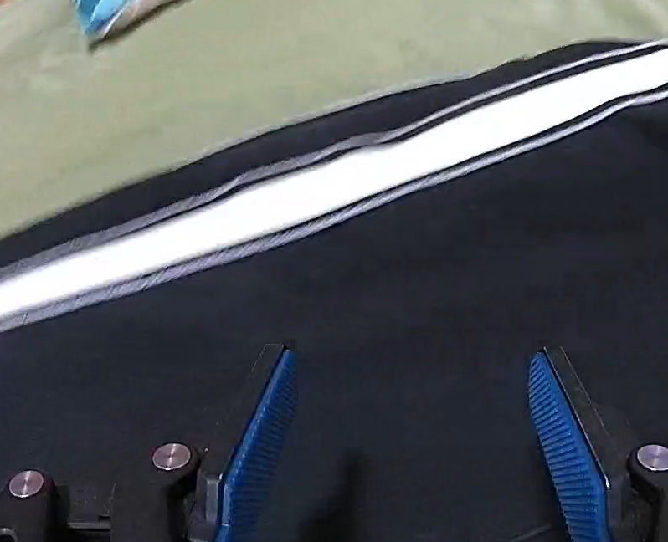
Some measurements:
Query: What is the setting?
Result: A gripper is over fabric spread on a light green, cloth-like surface.
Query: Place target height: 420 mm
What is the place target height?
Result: 420 mm
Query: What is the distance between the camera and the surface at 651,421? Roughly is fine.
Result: 141 millimeters
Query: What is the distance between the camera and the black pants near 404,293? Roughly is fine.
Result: 209 millimeters
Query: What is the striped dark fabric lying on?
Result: A pale green cloth surface
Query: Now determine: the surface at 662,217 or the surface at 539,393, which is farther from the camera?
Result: the surface at 662,217
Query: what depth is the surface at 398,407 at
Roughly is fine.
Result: 178 millimeters
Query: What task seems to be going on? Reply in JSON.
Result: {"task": "handling or folding a garment"}
